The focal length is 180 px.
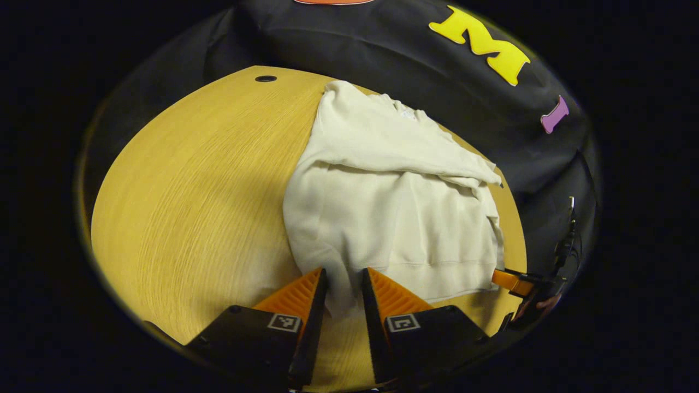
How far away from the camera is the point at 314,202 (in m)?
0.165

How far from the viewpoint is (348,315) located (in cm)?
12.4

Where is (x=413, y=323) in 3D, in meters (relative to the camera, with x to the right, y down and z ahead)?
(0.032, 0.069, 0.060)

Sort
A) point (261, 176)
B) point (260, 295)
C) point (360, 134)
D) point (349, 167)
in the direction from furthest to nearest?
point (360, 134) > point (349, 167) > point (261, 176) > point (260, 295)

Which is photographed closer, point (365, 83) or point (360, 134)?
point (360, 134)

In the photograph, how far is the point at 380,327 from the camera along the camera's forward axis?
0.067 m

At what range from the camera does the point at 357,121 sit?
0.840 ft

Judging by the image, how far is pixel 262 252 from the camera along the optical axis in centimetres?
13.2

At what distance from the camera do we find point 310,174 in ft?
0.583

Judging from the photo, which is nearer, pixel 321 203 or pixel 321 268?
pixel 321 268

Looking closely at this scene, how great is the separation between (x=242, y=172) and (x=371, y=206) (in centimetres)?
14.6

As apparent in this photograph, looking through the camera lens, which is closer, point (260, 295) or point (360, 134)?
point (260, 295)

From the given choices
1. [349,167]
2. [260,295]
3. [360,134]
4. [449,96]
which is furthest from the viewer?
[449,96]

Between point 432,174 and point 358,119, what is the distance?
15.5 cm

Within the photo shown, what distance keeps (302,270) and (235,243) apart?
0.217 feet

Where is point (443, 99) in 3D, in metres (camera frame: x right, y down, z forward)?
(0.293, -0.351, 0.396)

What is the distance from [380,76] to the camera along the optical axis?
373mm

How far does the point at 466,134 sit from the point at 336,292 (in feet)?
2.216

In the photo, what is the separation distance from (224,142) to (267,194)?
109 mm

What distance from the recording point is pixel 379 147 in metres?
0.234

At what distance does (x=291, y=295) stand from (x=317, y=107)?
0.314m

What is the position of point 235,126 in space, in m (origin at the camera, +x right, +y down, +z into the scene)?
(-0.160, -0.117, 0.187)

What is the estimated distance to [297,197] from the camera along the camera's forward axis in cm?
16.1
